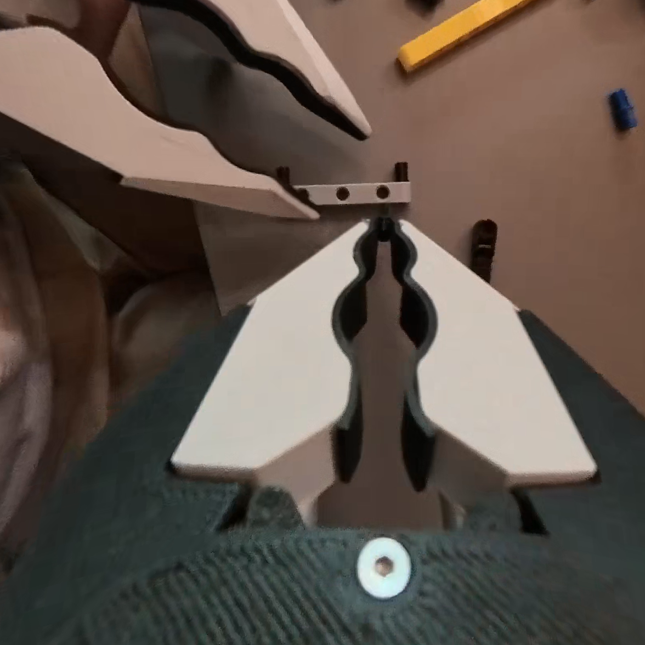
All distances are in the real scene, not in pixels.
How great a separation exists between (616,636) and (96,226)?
0.891ft

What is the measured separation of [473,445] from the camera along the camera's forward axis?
2.66 inches

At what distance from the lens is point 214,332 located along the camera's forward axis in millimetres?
93

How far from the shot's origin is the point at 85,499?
0.069m

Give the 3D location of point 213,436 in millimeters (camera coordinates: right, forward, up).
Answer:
(-16, 75, -16)

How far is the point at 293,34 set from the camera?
12.6 cm

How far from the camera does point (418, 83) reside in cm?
16.1

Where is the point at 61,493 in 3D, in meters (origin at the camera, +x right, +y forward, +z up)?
(-0.035, 0.071, -0.022)

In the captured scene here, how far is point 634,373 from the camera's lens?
0.583 ft

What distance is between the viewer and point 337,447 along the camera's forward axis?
0.244 ft

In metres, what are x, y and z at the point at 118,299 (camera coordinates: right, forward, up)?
(-0.117, 0.282, 0.018)

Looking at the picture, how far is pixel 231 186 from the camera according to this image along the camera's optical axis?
0.139 metres

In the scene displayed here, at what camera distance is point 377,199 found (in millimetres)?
170
